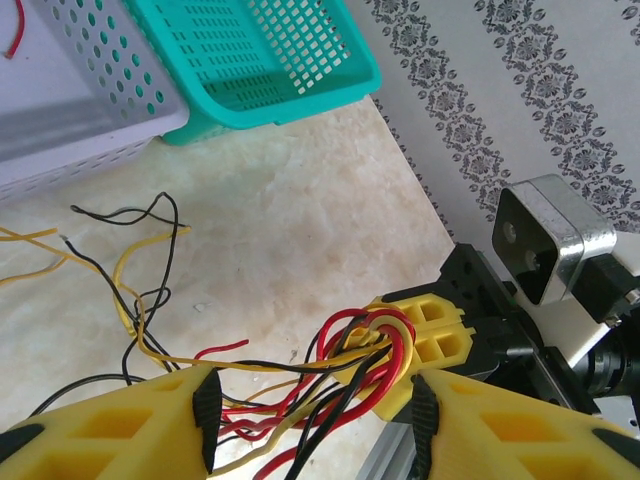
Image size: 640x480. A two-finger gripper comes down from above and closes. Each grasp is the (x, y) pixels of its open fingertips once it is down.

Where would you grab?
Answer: [[133, 372], [175, 340]]

